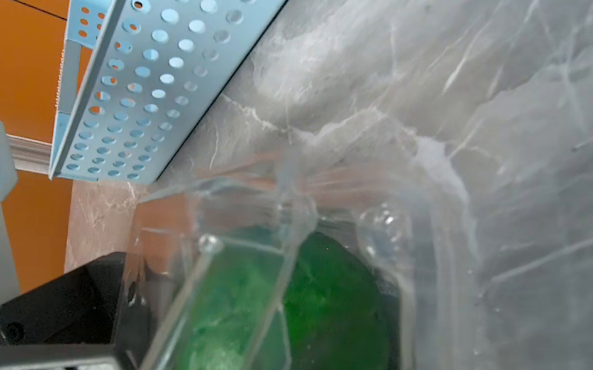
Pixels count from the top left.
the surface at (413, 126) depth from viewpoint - 6 in
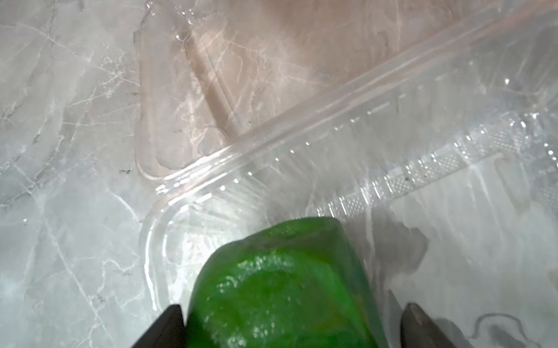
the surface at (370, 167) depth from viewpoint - 6 in
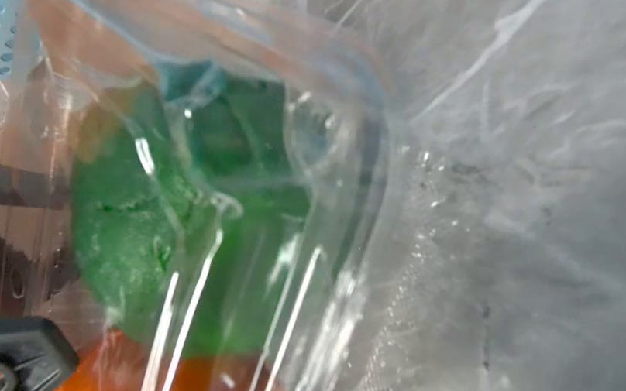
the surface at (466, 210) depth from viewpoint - 5 in
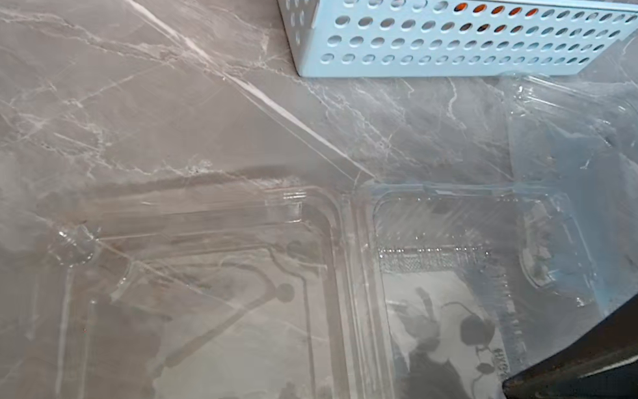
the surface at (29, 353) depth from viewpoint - 8 in
